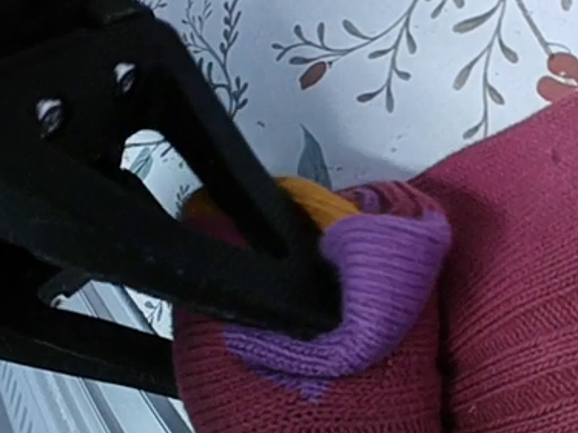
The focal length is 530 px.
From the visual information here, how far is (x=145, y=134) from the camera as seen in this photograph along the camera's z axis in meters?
0.210

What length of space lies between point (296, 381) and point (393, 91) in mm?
79

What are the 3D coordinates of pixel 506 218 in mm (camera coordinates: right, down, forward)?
(40, 0, 92)

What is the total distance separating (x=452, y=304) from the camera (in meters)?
0.094

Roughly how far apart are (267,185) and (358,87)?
0.168 feet

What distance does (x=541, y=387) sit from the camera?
0.075 metres

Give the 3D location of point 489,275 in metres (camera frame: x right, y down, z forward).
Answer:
(0.036, 0.011, 0.089)

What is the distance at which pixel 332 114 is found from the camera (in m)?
0.143

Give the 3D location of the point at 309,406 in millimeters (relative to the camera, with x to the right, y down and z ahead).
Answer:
(3, 30, 81)

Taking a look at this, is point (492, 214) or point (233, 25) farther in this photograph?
point (233, 25)

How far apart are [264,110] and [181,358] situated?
92mm

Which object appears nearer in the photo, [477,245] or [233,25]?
[477,245]

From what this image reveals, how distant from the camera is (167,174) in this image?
192mm

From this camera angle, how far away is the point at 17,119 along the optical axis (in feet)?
0.246

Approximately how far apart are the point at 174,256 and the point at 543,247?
6.1cm

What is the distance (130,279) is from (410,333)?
0.048m

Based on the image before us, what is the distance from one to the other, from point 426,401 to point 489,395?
1.1 centimetres

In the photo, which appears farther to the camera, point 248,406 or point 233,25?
point 233,25

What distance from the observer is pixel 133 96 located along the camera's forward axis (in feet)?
0.339

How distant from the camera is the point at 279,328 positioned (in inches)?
3.38

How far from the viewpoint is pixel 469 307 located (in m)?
0.090
